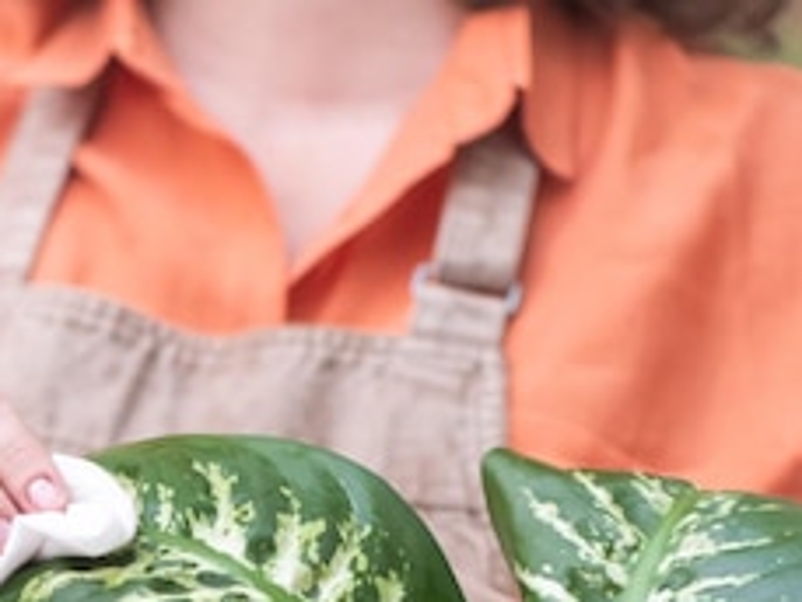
[request] Give me the width of the apron strap at (478, 243), please.
[reply] ~0.1ft
[request] Find the distance between the apron strap at (478, 243) and the camera.
[reply] ~5.3ft
